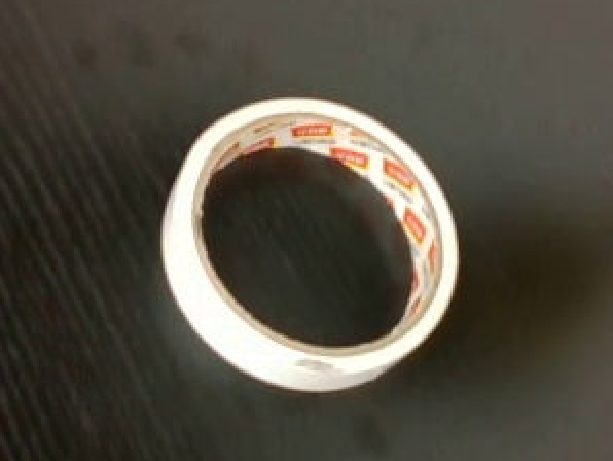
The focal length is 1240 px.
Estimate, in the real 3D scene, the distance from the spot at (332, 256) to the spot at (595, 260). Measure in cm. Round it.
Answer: 10 cm.
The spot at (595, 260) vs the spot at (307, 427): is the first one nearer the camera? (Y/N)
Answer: N.
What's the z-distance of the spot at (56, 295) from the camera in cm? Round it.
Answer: 35 cm.
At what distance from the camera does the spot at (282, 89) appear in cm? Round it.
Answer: 40 cm.
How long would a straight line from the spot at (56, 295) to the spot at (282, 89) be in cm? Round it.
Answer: 10 cm.
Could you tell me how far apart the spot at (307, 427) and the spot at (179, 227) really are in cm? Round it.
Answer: 7 cm.
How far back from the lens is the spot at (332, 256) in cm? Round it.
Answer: 38 cm.
